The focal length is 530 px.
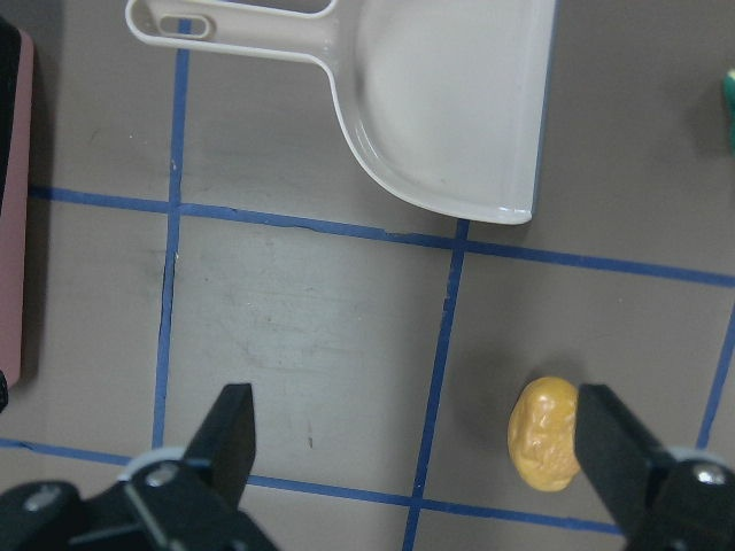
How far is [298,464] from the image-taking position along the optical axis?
0.49 meters

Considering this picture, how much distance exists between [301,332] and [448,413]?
0.498ft

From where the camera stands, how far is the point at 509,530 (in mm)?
491

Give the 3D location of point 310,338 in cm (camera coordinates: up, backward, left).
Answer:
(-5.8, -47.8, 5.6)

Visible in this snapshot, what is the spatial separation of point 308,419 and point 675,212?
0.36 m

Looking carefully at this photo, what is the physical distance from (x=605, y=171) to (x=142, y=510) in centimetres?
43.9

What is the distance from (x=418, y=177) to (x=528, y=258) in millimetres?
118

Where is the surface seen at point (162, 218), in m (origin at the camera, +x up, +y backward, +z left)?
(0.048, -0.465, 0.184)

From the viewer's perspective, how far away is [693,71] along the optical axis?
0.43m

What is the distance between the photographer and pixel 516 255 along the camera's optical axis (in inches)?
17.99

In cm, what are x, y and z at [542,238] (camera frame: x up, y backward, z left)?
(3.0, -45.2, -14.5)

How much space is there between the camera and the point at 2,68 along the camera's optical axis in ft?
1.34

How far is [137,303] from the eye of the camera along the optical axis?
47.5cm

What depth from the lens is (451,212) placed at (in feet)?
1.42

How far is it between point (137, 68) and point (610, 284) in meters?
0.44

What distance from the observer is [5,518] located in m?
0.09

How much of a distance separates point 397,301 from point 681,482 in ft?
1.22

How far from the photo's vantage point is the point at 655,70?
0.43 metres

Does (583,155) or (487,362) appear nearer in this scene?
(583,155)
